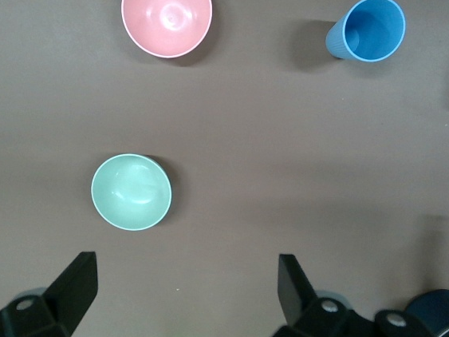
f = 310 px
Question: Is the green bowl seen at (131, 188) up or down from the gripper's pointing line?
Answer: Move down.

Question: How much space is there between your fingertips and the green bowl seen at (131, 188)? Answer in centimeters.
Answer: Estimated at 42.0 cm.

